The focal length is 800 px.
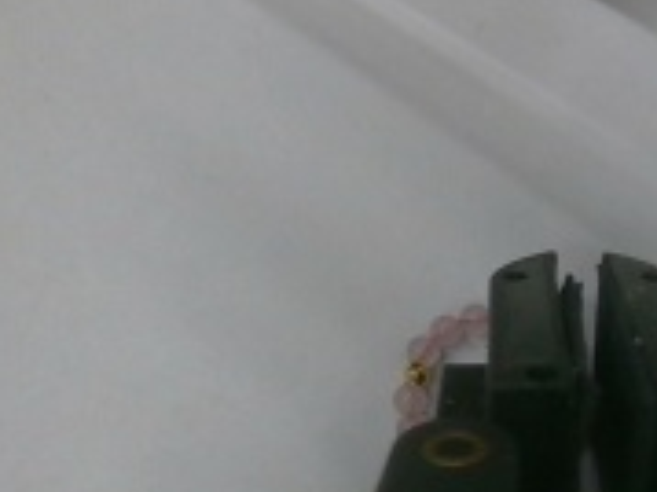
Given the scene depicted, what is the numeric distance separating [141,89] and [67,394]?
0.173 feet

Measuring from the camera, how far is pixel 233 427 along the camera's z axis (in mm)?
114

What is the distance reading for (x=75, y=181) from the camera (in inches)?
5.38

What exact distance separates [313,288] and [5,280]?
0.149 ft

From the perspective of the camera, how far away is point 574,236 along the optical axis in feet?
0.39

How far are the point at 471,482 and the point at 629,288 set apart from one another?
0.109ft

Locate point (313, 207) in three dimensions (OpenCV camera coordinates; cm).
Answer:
(-0.2, -0.6, 12.8)

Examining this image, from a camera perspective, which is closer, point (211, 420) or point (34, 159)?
point (211, 420)

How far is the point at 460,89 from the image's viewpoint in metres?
0.14

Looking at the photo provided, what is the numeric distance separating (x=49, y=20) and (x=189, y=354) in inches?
2.76

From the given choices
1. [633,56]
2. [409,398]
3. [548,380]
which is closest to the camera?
[548,380]

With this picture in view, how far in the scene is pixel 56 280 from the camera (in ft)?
0.42

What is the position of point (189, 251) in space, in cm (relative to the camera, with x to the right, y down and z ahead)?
(-2.0, 0.1, 12.8)

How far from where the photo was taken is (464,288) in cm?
11.8

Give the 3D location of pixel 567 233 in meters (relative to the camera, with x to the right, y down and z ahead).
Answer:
(0.037, -0.002, 0.120)

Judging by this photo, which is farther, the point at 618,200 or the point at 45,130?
the point at 45,130

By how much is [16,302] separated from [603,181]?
0.09 metres

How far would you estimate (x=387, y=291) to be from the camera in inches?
4.72

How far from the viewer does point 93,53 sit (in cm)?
14.9

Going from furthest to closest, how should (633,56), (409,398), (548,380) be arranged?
(633,56)
(409,398)
(548,380)

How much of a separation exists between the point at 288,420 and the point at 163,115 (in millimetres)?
57

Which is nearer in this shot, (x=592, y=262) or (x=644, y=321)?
(x=644, y=321)

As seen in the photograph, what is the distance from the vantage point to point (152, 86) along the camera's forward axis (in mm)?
144
